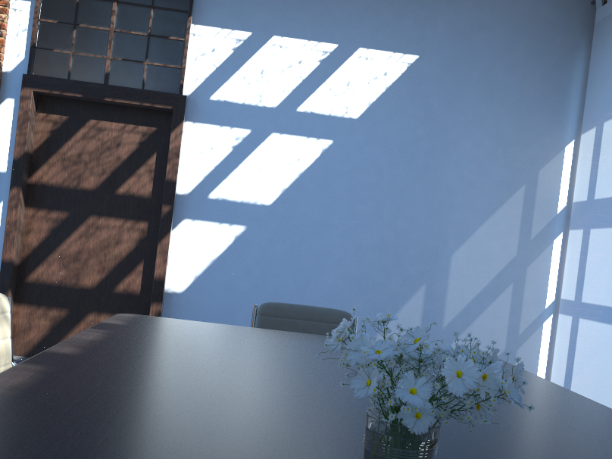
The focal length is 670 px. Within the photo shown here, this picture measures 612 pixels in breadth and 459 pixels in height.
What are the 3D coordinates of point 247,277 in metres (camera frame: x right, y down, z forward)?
(-0.52, 0.43, 5.94)

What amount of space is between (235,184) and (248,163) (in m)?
0.22

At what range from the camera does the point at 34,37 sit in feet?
18.9

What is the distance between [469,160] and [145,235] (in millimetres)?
2981

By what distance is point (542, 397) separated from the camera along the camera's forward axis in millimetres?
2244

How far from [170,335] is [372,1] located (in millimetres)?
4397

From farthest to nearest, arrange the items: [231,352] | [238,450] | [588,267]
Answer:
[588,267], [231,352], [238,450]

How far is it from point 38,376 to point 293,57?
189 inches

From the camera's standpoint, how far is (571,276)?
5.93 meters

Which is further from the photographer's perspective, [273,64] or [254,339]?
[273,64]

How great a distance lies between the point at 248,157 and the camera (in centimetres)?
597

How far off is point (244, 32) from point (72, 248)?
95.9 inches

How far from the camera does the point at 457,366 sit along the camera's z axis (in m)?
0.94

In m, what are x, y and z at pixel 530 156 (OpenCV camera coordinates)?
(2.04, -0.66, 6.19)

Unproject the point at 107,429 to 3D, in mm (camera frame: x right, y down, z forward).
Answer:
(-383, 386, 1274)

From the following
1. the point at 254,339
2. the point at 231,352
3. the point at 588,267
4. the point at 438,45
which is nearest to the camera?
the point at 231,352

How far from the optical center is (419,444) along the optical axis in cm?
102

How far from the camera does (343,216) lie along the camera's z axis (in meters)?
6.02

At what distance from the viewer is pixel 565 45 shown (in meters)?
6.24

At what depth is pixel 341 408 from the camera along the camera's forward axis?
170 centimetres

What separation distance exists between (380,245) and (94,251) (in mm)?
2546

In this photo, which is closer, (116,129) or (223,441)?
(223,441)

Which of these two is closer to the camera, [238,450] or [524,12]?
[238,450]
